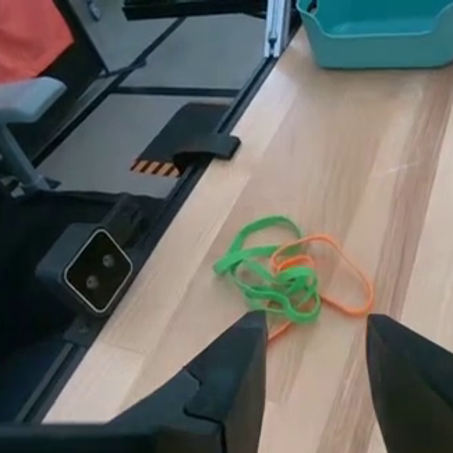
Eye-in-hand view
measured fingertip distance to the blue basket at x=370, y=43	35.8 cm
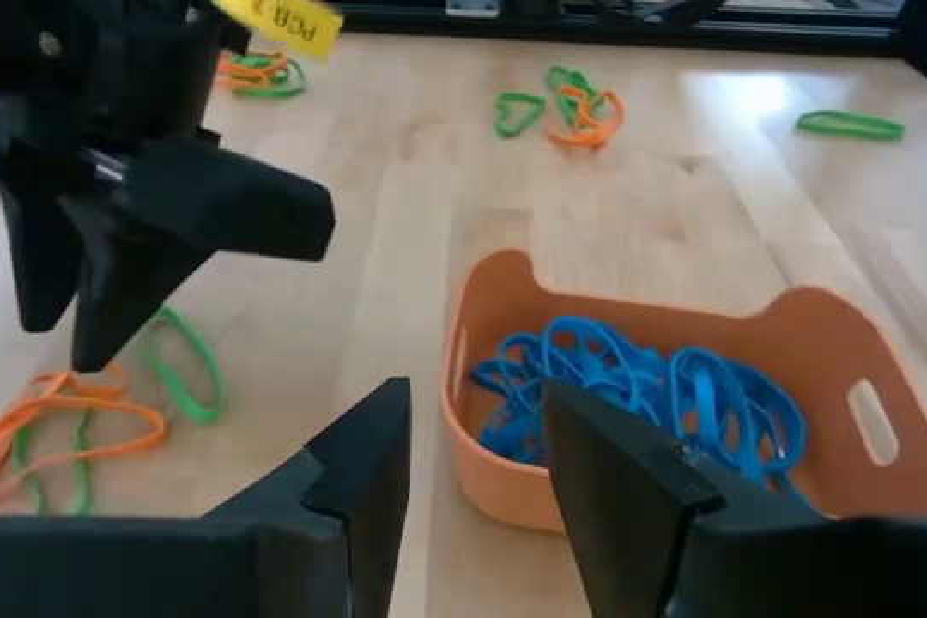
measured fingertip distance to the orange basket at x=811, y=342	18.2 cm
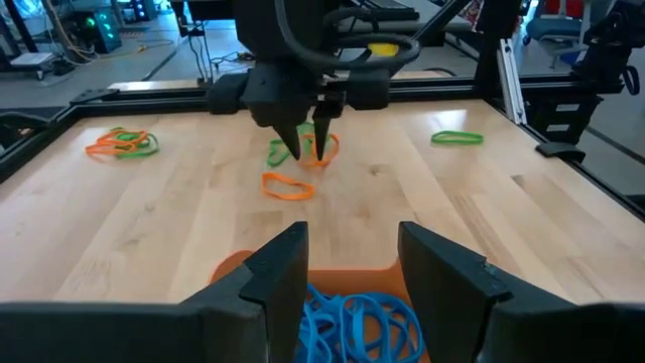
measured fingertip distance to the orange basket at x=335, y=281	14.3 cm
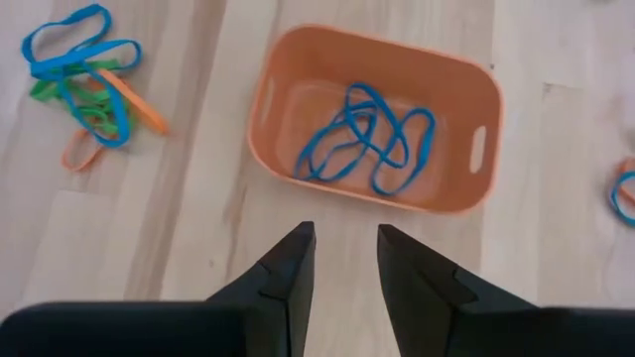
measured fingertip distance to the orange basket at x=322, y=59	16.5 cm
